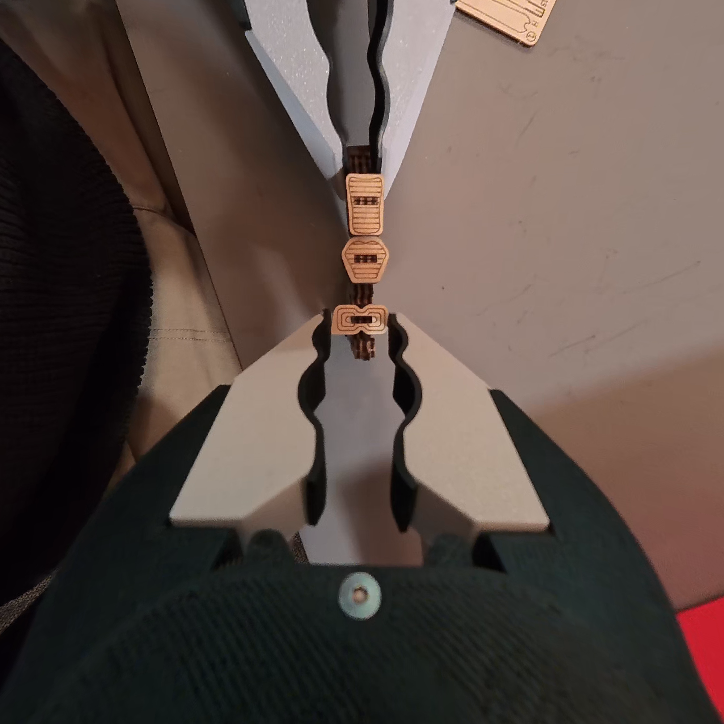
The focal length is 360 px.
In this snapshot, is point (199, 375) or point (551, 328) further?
point (199, 375)

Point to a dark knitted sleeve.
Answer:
[25, 289]

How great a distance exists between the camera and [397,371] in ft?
0.354

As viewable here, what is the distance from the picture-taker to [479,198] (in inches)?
7.27

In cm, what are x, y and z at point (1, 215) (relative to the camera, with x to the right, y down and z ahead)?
(-15.9, -6.5, 15.6)

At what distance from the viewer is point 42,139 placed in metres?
0.197

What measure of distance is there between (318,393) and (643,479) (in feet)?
0.671

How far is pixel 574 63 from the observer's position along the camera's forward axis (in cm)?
18.0

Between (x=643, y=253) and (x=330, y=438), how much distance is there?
196 mm

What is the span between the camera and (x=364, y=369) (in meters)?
0.190

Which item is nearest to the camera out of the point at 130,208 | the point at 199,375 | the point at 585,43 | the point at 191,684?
the point at 191,684

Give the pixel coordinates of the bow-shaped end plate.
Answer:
(359,320)

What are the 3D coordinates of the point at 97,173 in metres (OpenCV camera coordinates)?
(-0.159, -0.114, 0.211)

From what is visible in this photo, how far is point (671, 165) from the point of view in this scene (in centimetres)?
18.8

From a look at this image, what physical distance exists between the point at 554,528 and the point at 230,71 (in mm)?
225

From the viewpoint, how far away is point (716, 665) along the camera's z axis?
0.180m

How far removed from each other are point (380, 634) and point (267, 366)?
0.069 meters

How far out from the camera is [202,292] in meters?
0.255

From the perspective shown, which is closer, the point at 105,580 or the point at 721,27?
the point at 105,580
